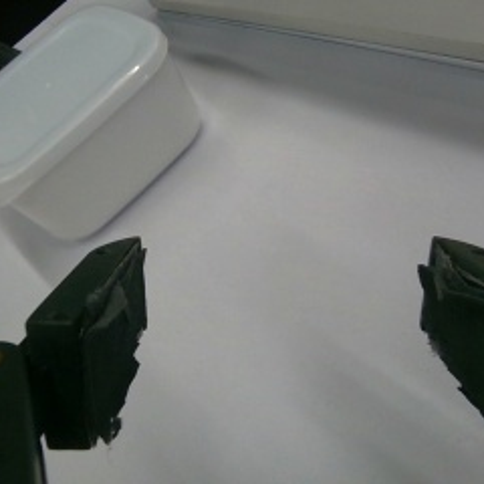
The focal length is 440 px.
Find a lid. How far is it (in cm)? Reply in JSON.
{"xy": [71, 79], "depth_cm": 22.9}
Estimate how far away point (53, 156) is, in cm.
20.6
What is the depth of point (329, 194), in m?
0.211
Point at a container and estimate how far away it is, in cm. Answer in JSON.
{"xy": [79, 122], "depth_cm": 20.6}
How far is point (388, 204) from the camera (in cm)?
19.6
